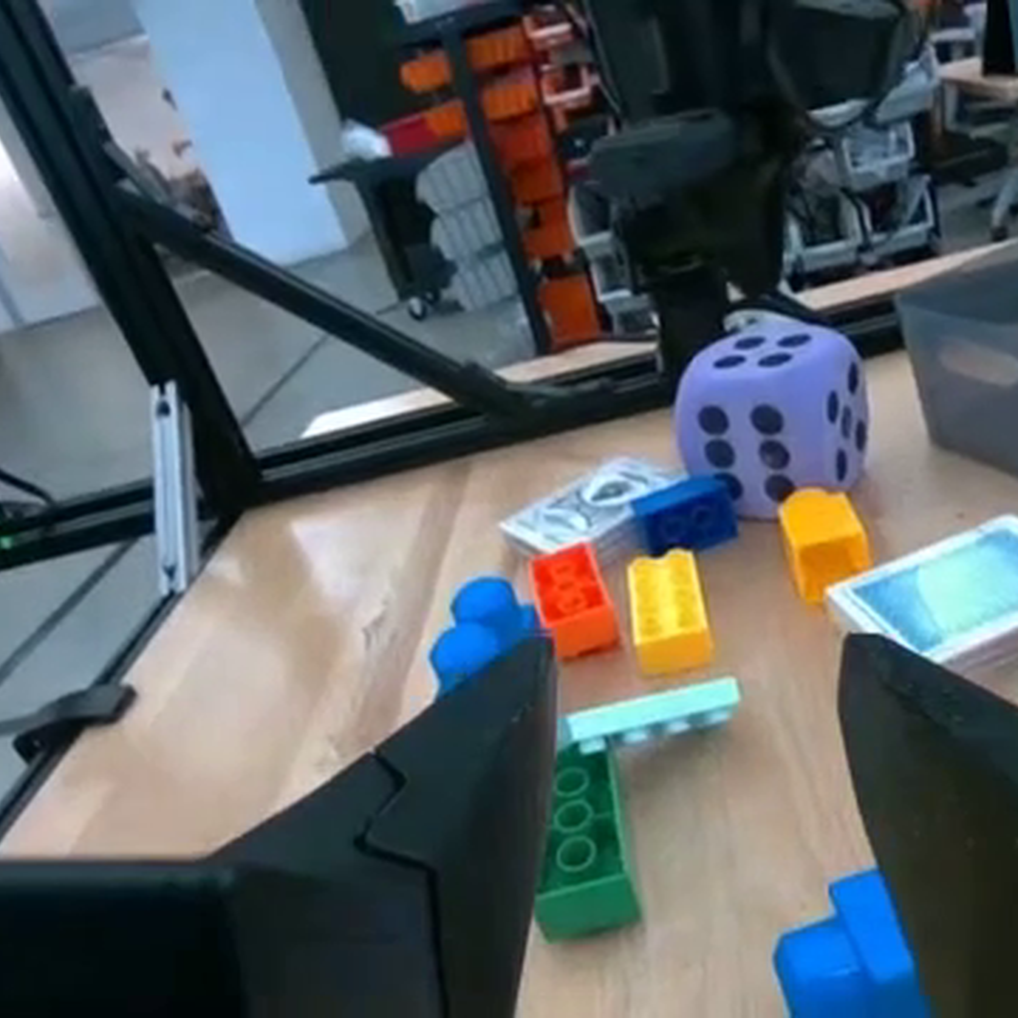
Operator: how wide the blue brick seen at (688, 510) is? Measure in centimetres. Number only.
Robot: 4.8
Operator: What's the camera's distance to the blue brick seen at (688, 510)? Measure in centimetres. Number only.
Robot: 46.2
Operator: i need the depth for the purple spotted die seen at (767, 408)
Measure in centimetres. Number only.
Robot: 44.1
